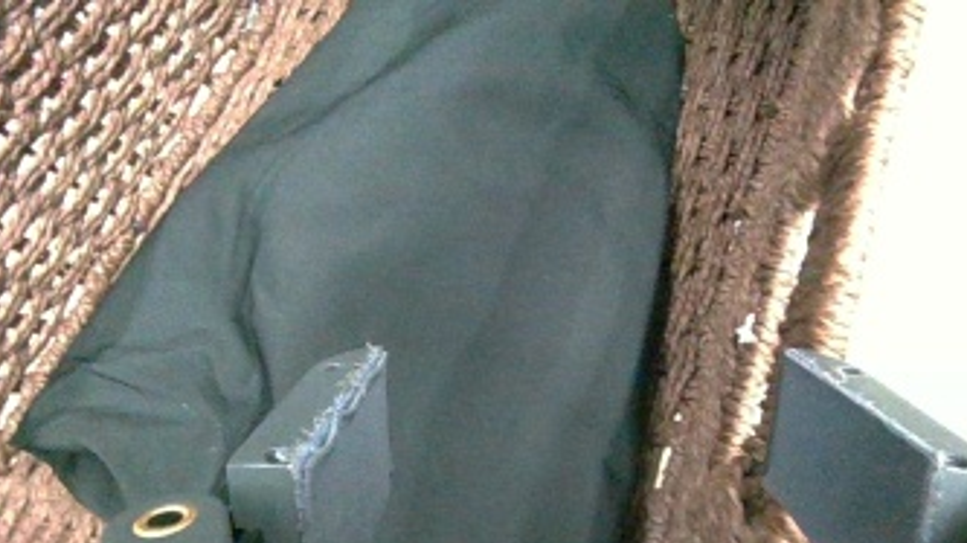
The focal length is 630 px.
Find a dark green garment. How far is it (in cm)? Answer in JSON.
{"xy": [425, 213], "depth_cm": 20.4}
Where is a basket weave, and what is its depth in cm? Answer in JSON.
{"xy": [82, 97], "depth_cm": 23.3}
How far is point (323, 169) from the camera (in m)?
0.209
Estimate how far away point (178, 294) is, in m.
0.229
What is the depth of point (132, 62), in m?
0.248
